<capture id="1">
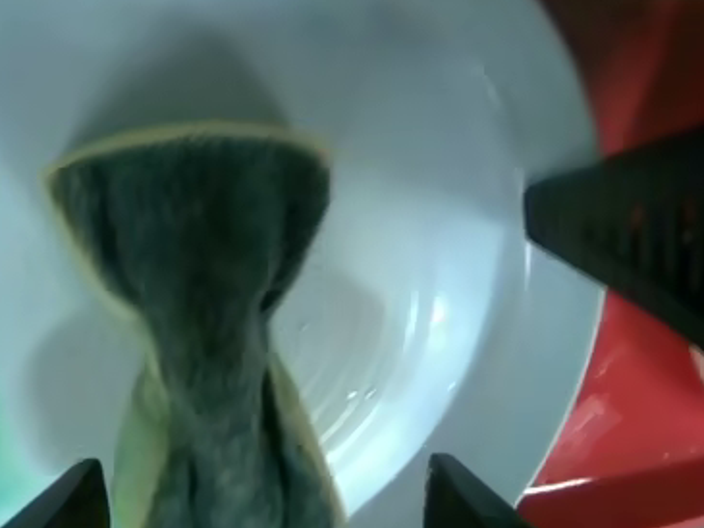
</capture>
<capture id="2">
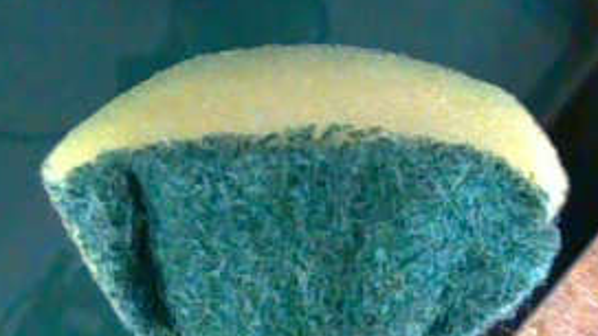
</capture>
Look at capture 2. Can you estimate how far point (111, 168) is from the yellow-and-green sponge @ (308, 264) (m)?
0.022 metres.
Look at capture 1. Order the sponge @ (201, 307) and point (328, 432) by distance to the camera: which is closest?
The sponge @ (201, 307).
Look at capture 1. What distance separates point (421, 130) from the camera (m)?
0.155 metres.
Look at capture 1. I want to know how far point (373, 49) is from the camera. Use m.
0.143 metres.
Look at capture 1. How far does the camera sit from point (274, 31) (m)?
0.134 metres.
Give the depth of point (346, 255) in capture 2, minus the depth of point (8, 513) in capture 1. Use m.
-0.070 metres.
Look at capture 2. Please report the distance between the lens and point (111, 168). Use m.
0.073 metres.
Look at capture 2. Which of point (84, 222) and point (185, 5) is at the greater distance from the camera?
Point (185, 5).
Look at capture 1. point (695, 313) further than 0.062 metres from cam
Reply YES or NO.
YES.
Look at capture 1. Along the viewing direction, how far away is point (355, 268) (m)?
0.159 metres.
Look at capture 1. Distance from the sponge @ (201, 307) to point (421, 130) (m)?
0.073 metres.
